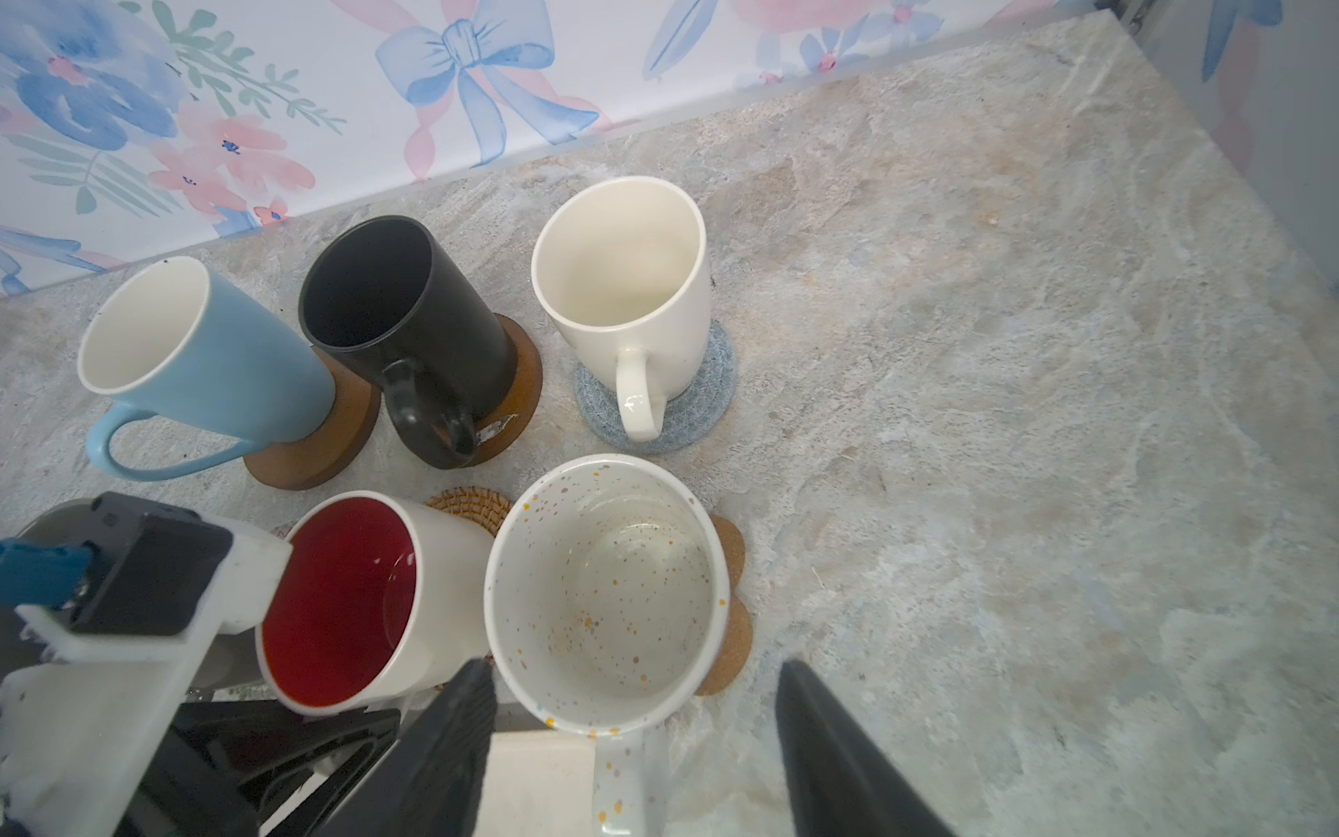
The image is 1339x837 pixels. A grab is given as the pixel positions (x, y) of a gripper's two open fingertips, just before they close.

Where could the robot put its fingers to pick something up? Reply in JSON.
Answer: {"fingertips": [[569, 365], [717, 254]]}

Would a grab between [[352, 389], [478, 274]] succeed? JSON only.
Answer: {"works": true}

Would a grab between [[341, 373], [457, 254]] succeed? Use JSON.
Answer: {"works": true}

